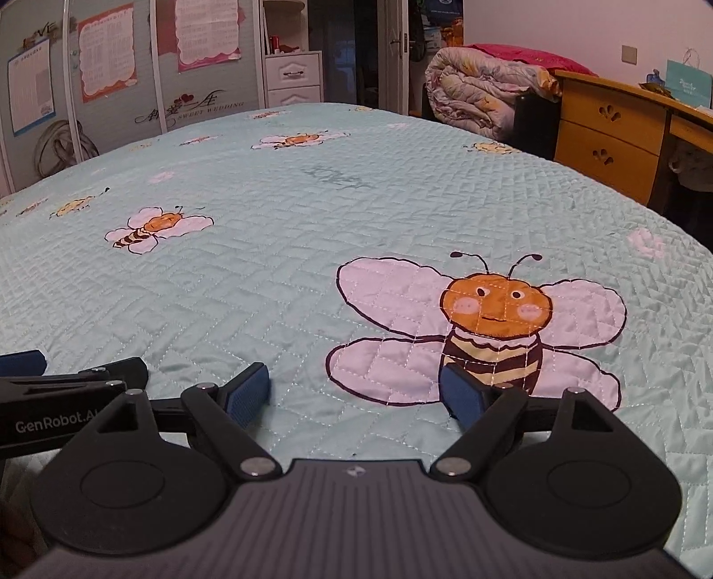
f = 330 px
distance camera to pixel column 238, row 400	10 centimetres.
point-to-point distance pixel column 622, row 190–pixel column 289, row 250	103 centimetres.
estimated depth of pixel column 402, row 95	207 centimetres.
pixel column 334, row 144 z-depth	52 centimetres.
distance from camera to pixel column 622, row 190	75 centimetres.
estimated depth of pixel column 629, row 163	71 centimetres.
